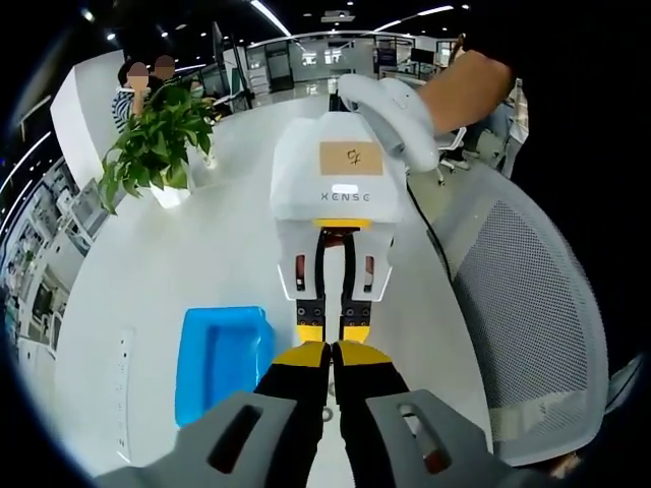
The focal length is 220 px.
Roughly how far is the spot at pixel [345, 202] from the spot at pixel [360, 251] in the actual scene, in m? Answer: 0.074 m
Please tell me the depth of the spot at pixel [387, 206] as seen from the camera. Use m. Answer: 0.082 m
For the spot at pixel [360, 251] and the spot at pixel [345, 202], whose distance to the camera is larger? Answer: The spot at pixel [360, 251]
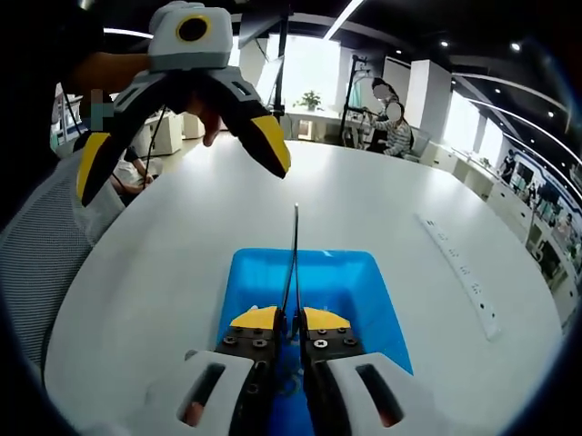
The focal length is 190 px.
Roughly how far is the spot at pixel [382, 147] from the spot at pixel [409, 81] in the actual scene, in m? Answer: 2.798 m
Please tell me the depth of the spot at pixel [382, 147] as seen from the camera. Use m. Answer: 1.981 m
For the spot at pixel [291, 342] and the spot at pixel [292, 68], whose distance to the camera is larger? Answer: The spot at pixel [292, 68]
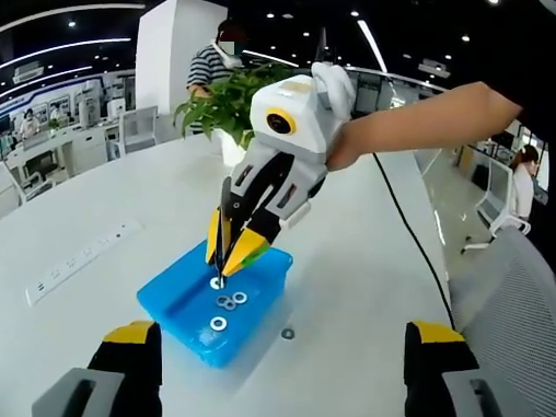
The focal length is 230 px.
Roughly how far is the spot at pixel [291, 160] from the spot at pixel [428, 181] in the actual scene, in m? Answer: 3.925 m
Please tell me the depth of the spot at pixel [273, 51] as seen from the camera. Use m. Answer: 4.679 m
For the spot at pixel [428, 181] and the spot at pixel [95, 198], whose distance to the camera is larger? Answer: The spot at pixel [428, 181]
